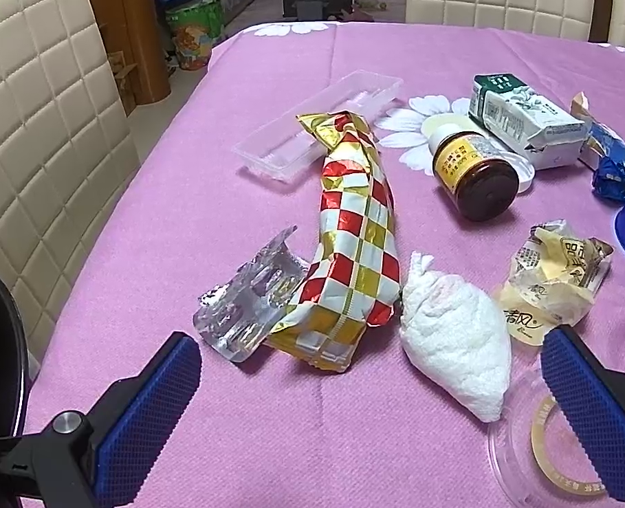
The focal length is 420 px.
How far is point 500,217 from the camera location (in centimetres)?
25.7

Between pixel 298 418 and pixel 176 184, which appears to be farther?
pixel 176 184

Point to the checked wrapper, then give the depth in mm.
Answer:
[353, 247], 191 mm

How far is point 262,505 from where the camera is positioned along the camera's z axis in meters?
0.15

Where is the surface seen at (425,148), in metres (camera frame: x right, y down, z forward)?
(0.089, -0.084, 0.319)

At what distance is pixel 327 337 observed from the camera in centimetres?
18.2

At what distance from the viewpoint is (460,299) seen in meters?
0.18

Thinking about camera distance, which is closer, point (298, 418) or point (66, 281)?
point (298, 418)

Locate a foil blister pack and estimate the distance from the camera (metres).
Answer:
(247,302), 0.201 metres

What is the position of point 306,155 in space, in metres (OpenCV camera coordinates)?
(-0.005, -0.071, 0.298)

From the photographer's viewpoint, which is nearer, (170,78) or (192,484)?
(192,484)

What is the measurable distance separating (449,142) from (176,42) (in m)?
2.67

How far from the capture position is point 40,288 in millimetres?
455

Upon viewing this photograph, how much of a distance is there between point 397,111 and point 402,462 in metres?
0.30

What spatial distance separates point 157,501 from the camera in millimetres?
152

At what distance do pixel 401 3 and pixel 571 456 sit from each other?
418.6cm

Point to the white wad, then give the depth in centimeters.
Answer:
(456, 343), 17.0 centimeters

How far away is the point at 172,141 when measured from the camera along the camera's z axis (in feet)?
1.18

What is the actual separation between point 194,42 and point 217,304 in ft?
8.75

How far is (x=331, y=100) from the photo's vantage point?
0.36 metres
